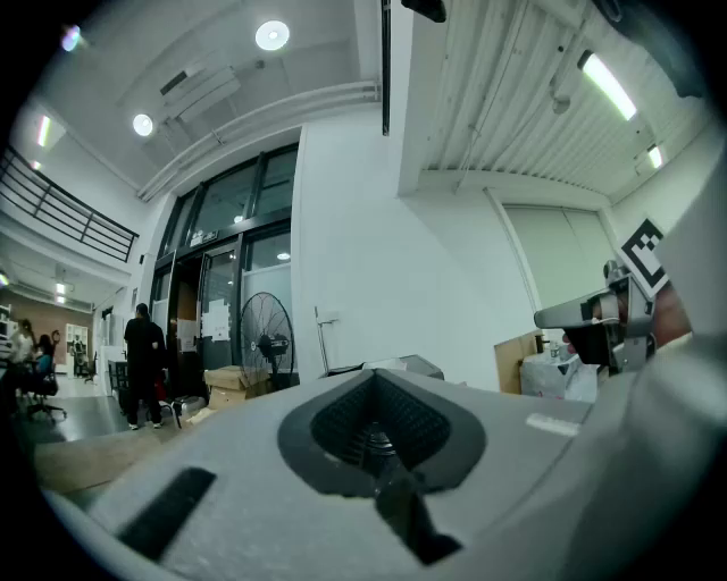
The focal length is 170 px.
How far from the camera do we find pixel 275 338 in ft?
3.80

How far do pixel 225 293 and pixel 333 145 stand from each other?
2.50m

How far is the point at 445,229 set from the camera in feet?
5.14

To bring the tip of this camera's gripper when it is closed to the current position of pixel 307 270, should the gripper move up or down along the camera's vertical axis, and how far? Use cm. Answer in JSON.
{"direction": "up", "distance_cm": 20.7}

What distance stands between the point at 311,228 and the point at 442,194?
1463mm

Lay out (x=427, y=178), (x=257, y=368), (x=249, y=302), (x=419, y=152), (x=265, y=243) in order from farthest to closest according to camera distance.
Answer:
1. (x=265, y=243)
2. (x=249, y=302)
3. (x=427, y=178)
4. (x=257, y=368)
5. (x=419, y=152)

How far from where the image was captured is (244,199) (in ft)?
7.62

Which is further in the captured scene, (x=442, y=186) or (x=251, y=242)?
(x=251, y=242)

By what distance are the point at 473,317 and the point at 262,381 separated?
6.588ft

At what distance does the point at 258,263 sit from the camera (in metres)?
2.04

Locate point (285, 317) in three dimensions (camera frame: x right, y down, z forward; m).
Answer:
(-0.871, 0.322, 1.708)

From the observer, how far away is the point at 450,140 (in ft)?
4.15

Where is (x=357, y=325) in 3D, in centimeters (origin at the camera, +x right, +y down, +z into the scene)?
(-8.4, 31.5, 139.2)

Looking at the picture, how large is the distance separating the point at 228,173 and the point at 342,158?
2783 mm

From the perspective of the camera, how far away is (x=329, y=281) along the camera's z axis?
4.904ft

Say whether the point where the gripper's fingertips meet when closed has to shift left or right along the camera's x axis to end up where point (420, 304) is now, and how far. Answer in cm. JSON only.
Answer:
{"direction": "right", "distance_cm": 44.3}

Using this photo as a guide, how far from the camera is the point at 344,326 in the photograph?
4.573 feet

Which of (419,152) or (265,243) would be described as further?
(265,243)

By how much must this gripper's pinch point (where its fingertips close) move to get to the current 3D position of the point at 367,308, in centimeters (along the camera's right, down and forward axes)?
(-0.8, 12.3, 131.1)

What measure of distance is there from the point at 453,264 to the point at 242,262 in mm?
2508

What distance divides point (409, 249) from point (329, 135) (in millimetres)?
2249

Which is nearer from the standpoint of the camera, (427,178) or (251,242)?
(427,178)

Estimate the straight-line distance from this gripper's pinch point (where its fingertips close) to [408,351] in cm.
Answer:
133.6

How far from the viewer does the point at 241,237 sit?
198.8 centimetres

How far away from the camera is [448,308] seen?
138.4 centimetres

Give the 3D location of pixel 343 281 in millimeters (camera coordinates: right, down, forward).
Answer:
(-209, -45, 1488)

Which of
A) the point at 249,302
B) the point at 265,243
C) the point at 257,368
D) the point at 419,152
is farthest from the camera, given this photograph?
the point at 265,243
